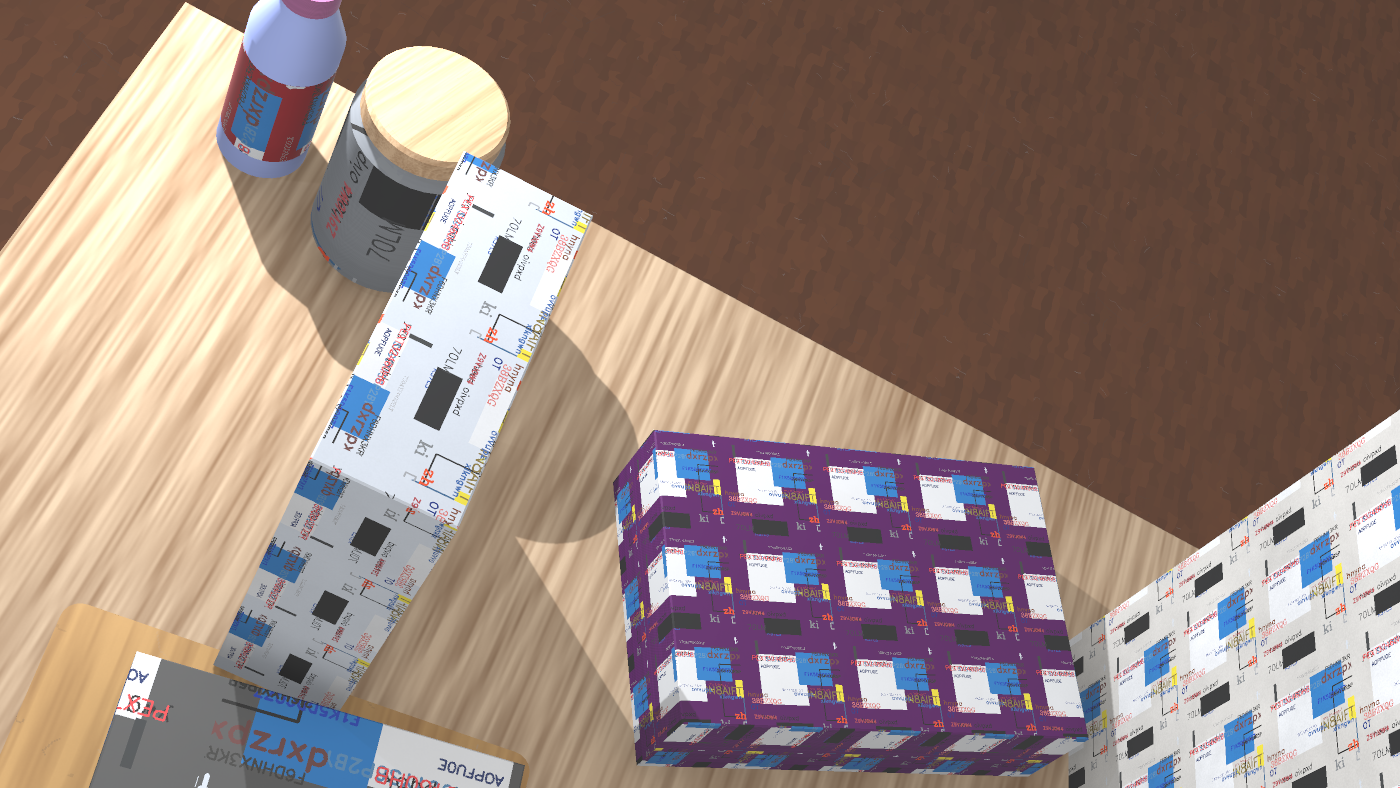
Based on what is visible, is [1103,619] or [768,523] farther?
[1103,619]

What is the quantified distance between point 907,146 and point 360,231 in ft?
4.62

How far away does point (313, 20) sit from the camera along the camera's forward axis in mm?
908

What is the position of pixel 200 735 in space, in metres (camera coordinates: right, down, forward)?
(-0.211, 0.145, 0.803)

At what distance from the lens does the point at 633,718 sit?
926 mm

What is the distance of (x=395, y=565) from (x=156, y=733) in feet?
0.48

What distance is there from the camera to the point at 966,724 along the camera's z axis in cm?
92.6

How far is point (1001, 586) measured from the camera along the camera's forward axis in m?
0.97

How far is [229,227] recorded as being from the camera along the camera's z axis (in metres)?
0.97

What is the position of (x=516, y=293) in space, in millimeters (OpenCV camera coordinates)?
(-74, -40, 763)

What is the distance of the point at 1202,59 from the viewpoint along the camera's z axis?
2.57 meters

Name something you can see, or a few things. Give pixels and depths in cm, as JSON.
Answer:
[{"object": "jar", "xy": [403, 158], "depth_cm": 89.7}]

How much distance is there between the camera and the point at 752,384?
41.50 inches

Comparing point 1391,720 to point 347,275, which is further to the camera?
point 347,275

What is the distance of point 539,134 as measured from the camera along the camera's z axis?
206.8cm

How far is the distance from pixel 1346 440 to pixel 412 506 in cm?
184.9

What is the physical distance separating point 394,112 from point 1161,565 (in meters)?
0.52

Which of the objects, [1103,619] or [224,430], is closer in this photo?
[224,430]
